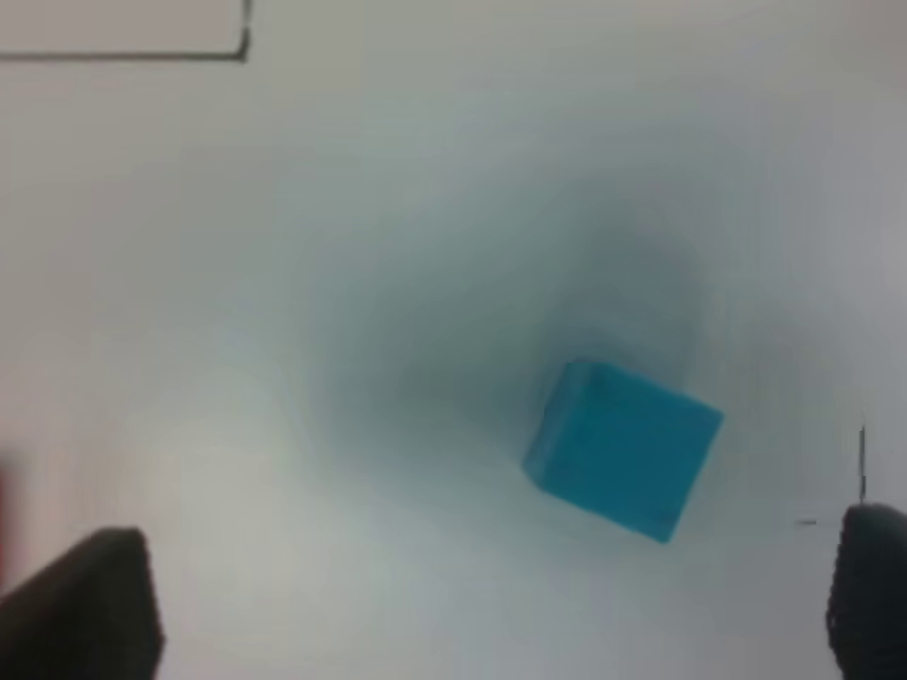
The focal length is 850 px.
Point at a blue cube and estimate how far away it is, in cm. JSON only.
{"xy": [621, 445], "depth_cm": 23.6}
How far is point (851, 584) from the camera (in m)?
0.12
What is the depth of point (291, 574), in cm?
27.3
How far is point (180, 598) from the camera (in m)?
0.27
